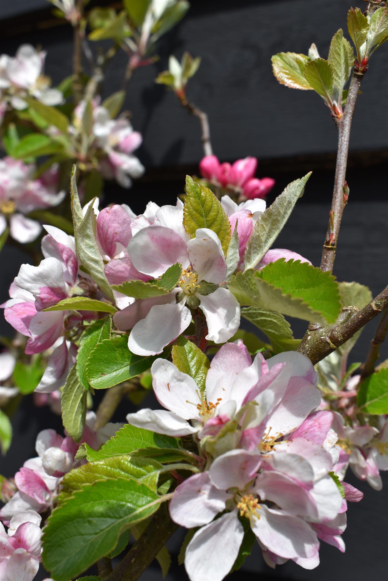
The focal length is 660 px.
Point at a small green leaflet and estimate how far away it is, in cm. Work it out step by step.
Location: (111, 472)
Edges: (62, 482), (161, 464)
Size in pixels = √((161 − 62)² + (482 − 464)²) = 101 px
Actual size ≈ 3.2 cm
Depth = focal length × actual size ÷ size in pixels = 660 × 3.2 ÷ 101 = 20.9 cm
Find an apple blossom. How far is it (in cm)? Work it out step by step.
Location: (172, 305)
Edges: (159, 352), (178, 208)
Size in pixels = √((178 − 159)² + (352 − 208)²) = 145 px
Actual size ≈ 4.9 cm
Depth = focal length × actual size ÷ size in pixels = 660 × 4.9 ÷ 145 = 22.3 cm
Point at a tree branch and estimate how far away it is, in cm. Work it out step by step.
Location: (340, 177)
Edges: (324, 271), (353, 74)
Size in pixels = √((353 − 324)² + (271 − 74)²) = 199 px
Actual size ≈ 7.5 cm
Depth = focal length × actual size ÷ size in pixels = 660 × 7.5 ÷ 199 = 24.9 cm
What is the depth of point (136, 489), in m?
0.200
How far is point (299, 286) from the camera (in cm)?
20.5
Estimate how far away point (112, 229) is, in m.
0.239
